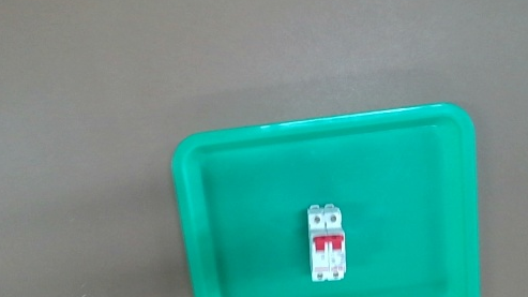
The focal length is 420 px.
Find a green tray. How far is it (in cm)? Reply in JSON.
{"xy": [452, 214], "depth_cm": 48.3}
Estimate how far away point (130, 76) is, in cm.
46.2
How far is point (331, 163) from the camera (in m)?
0.480
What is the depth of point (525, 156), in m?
0.475
